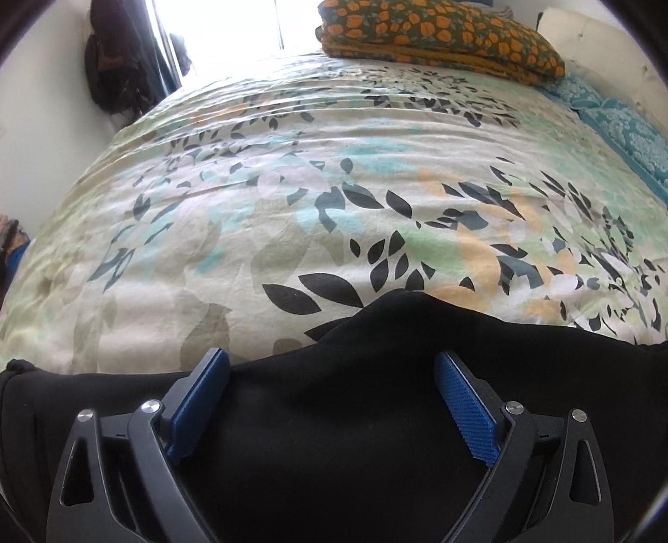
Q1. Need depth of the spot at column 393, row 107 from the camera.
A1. 32.9 cm

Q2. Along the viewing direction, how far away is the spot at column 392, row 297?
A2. 11.1 cm

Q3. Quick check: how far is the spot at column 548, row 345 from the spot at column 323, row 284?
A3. 12.2 cm

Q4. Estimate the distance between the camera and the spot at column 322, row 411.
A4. 8.8 cm

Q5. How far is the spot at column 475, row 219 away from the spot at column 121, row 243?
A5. 31.5 cm

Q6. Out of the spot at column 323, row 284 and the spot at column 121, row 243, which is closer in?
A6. the spot at column 323, row 284

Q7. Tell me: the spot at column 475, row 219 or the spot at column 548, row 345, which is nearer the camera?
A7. the spot at column 548, row 345

